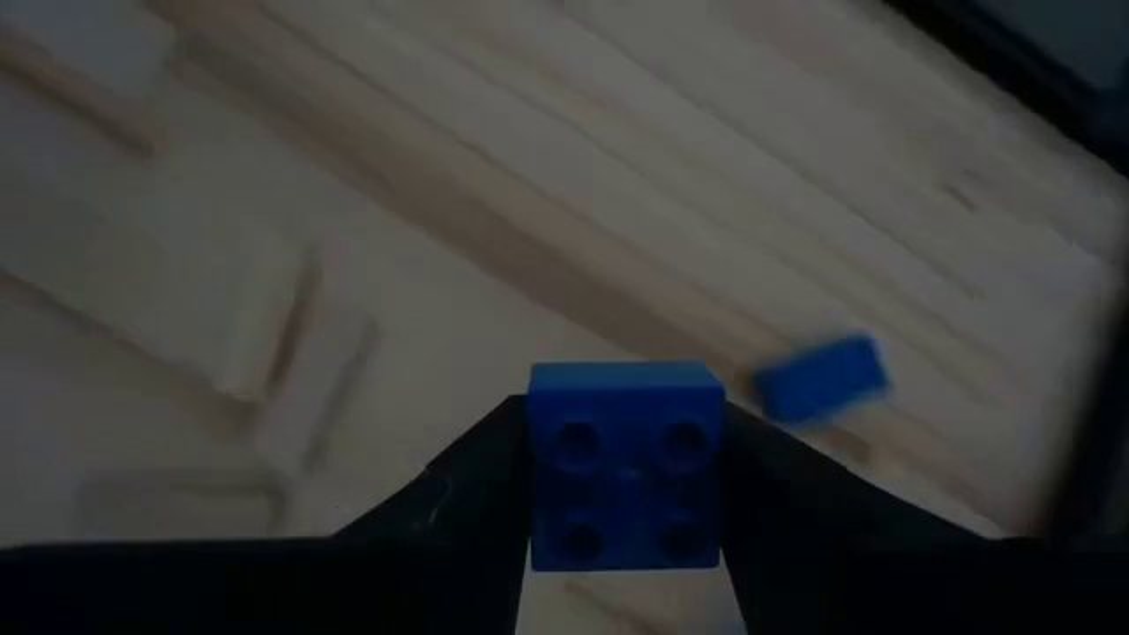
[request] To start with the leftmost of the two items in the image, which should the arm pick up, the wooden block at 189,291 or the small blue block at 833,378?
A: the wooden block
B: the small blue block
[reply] A: the wooden block
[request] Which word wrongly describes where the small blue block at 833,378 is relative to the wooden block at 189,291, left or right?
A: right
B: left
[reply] B: left
